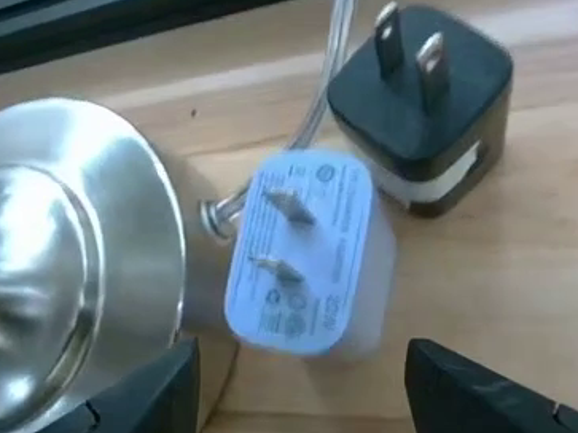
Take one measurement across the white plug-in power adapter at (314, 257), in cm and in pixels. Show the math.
Actual size ≈ 4.3 cm
Endpoints: (295, 354), (335, 153)
Apparent size = √((335 − 295)² + (354 − 153)²) = 205 px
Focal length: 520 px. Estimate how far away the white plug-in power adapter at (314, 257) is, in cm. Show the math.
Depth = focal length × actual size ÷ apparent size = 520 × 4.3 ÷ 205 = 10.9 cm
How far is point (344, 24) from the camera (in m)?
0.162
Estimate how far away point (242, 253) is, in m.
0.112
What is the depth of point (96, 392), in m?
0.128
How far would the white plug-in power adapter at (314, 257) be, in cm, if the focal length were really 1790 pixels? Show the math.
Depth = focal length × actual size ÷ apparent size = 1790 × 4.3 ÷ 205 = 37.5 cm
